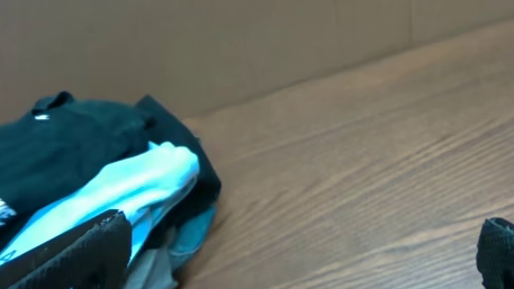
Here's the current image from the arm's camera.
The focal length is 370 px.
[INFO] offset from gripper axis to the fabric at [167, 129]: Left: 16.4 centimetres / down: 14.5 centimetres.
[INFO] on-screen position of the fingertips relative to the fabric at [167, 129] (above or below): Below.
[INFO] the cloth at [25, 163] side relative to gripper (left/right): Left.
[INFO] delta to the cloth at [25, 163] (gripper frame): Left: 24.2 centimetres / down: 11.2 centimetres / forward: 18.5 centimetres.
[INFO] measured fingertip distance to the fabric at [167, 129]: 36.9 centimetres.
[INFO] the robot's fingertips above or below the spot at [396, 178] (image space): Below.
